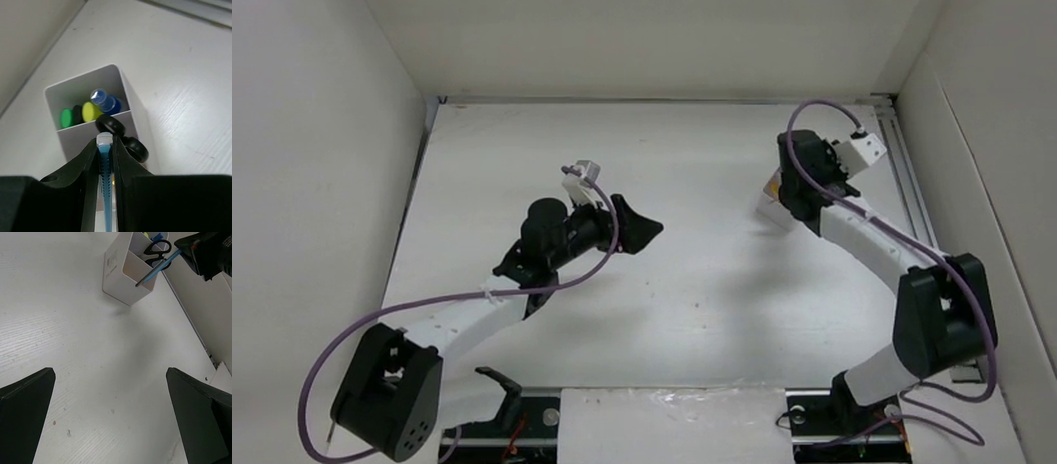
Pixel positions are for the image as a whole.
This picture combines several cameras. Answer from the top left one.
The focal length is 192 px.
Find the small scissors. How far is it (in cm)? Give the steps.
Pixel: (111, 126)
Edges: (98, 117), (148, 156)
Span in pixels = sqrt((148 - 98)**2 + (156 - 117)**2) = 63 px
Actual span ~ 5.9 cm
Depth = focal length * actual span / span in pixels = 192 * 5.9 / 63 = 18.0 cm
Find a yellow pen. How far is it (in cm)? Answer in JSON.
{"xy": [89, 110], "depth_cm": 22.0}
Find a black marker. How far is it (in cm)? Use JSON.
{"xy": [77, 114], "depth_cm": 22.8}
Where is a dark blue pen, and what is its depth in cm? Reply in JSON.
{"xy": [104, 99], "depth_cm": 19.4}
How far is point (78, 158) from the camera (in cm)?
10.1
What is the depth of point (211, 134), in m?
0.27
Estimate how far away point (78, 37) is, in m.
0.41
